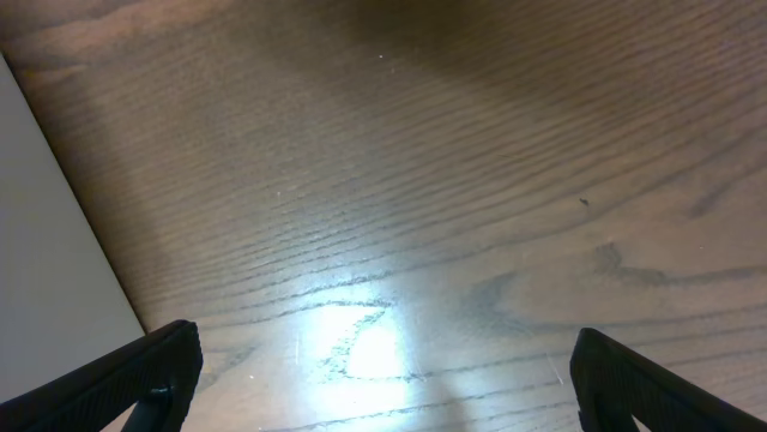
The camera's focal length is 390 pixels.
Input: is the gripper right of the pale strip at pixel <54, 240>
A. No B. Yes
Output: B. Yes
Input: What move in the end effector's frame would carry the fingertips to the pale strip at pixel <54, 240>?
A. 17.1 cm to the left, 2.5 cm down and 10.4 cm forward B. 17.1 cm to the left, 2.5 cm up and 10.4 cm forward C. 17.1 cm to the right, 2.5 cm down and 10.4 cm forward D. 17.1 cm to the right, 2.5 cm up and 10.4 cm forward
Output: A. 17.1 cm to the left, 2.5 cm down and 10.4 cm forward
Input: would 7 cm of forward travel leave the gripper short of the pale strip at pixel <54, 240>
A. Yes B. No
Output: A. Yes
